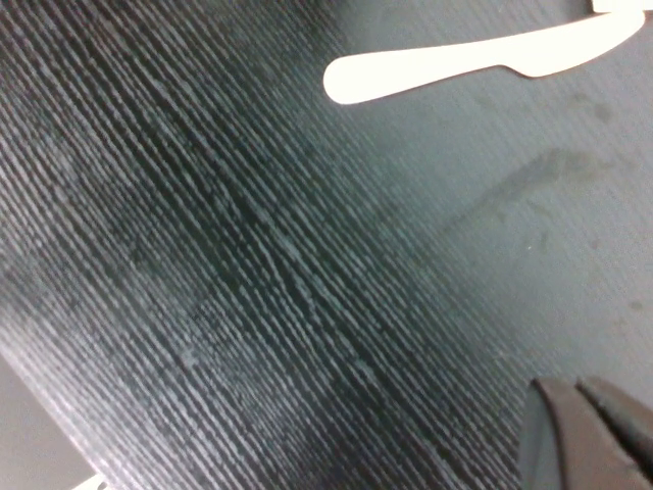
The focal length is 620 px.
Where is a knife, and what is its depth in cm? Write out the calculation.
Pixel: (357, 79)
Endpoints: (325, 86), (632, 34)
Size in pixels = √((632 - 325)² + (86 - 34)²) = 311 px
Real size ≈ 17.5 cm
Depth = focal length · real size / size in pixels = 620 · 17.5 / 311 = 34.9 cm
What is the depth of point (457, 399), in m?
0.32
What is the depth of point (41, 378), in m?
0.30
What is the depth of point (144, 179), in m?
0.31
